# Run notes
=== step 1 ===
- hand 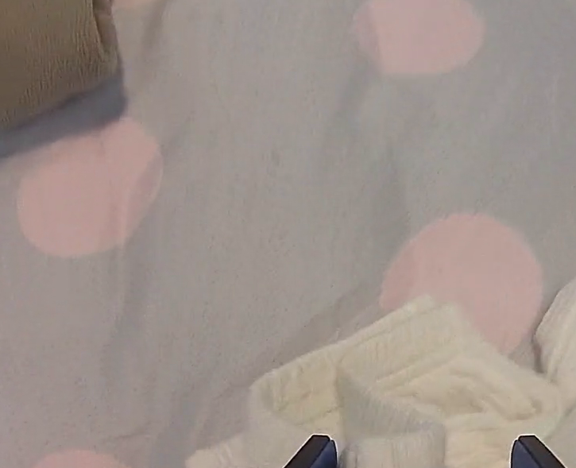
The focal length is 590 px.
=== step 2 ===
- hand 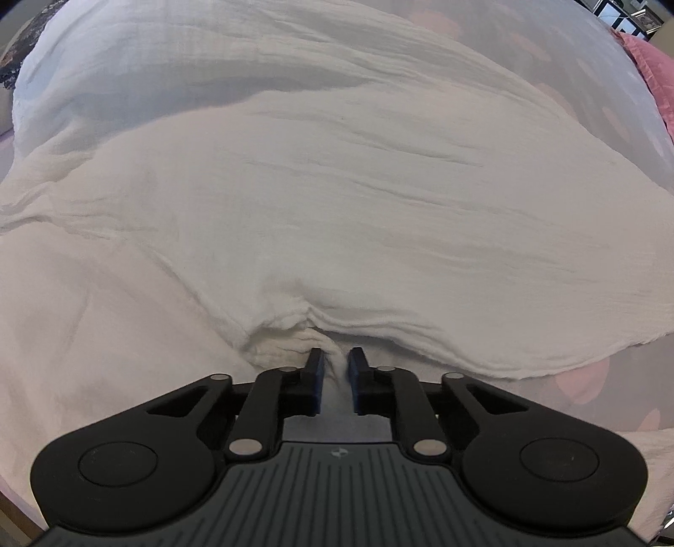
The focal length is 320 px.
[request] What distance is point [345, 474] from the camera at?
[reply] Depth: 2.1 inches.
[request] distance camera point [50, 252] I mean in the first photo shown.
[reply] 9.8 inches.
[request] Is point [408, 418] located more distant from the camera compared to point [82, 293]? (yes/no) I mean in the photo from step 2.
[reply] No
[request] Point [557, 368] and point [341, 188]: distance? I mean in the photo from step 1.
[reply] About 4.7 inches.
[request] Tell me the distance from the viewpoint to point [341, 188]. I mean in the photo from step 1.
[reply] 10.2 inches, roughly.
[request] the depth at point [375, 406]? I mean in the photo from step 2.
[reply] 3.9 inches or so.
